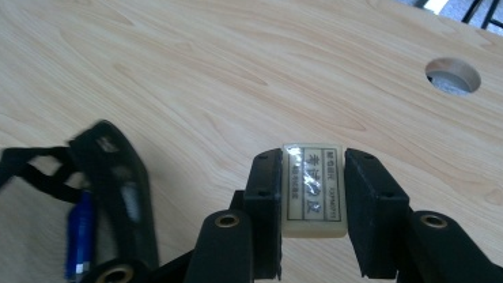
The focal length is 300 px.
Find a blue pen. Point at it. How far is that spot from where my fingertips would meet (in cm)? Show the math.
Where the fingertips would meet: pixel (307, 178), depth ≈ 11.2 cm
Blue pen: pixel (80, 217), depth ≈ 19.7 cm
Forward = object depth - fingertip depth = 19.7 - 11.2 = 8.5 cm
Right of the fingertips ≈ -14.5 cm
Down from the fingertips ≈ 3.1 cm
Total distance = √(forward² + right² + down²) = √(8.5² + (-14.5)² + 3.1²) = 17.1 cm
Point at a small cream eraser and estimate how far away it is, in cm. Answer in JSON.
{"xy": [313, 168], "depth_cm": 10.2}
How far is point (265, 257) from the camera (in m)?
0.080
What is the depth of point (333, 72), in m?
0.279
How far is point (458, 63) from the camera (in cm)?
28.7
